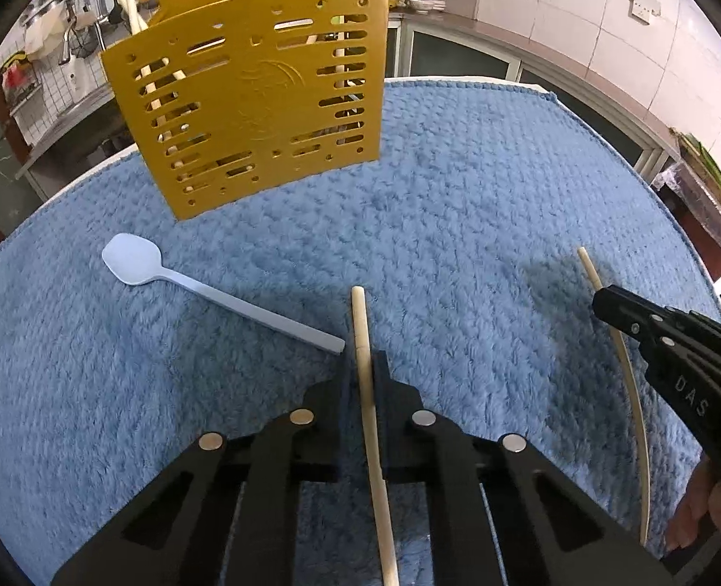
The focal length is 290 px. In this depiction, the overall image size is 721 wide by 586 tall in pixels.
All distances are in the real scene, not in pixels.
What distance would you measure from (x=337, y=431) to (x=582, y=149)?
0.39 m

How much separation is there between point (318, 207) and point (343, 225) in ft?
0.07

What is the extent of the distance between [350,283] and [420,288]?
0.04m

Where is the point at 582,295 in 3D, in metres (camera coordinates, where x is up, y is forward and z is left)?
(-0.002, 0.146, -0.140)

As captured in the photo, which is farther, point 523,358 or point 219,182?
point 219,182

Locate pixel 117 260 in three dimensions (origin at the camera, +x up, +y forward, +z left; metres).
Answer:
(0.020, 0.140, 0.157)

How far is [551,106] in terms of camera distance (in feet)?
0.99

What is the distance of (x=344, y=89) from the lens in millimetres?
141

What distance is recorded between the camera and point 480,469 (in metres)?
0.06

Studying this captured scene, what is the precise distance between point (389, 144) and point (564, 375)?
199 mm

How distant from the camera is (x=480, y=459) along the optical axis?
0.07 meters

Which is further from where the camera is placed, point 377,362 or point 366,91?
point 366,91

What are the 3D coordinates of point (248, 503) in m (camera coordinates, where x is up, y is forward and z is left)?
(-0.044, 0.046, 0.023)

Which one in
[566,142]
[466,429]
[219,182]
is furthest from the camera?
[566,142]

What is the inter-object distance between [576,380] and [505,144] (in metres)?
0.21

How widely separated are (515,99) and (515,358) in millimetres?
362

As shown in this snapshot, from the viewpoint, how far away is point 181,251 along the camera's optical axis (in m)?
0.15

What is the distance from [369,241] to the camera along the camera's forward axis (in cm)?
15.8

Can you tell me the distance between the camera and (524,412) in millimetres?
114

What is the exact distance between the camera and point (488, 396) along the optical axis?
0.388 feet

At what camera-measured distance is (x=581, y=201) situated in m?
0.19

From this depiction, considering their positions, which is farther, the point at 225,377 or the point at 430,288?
the point at 430,288

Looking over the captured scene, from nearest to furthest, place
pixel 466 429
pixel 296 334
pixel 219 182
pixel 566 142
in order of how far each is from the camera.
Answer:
1. pixel 466 429
2. pixel 296 334
3. pixel 219 182
4. pixel 566 142
